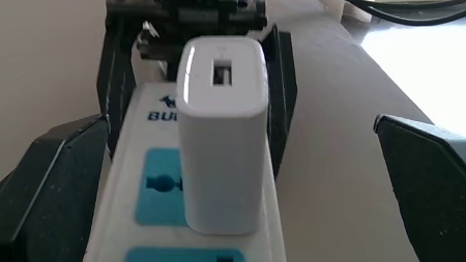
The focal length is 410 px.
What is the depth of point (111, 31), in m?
0.21
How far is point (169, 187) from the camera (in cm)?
14.4
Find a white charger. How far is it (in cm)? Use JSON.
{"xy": [222, 100], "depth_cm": 10.3}
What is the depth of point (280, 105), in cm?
17.1
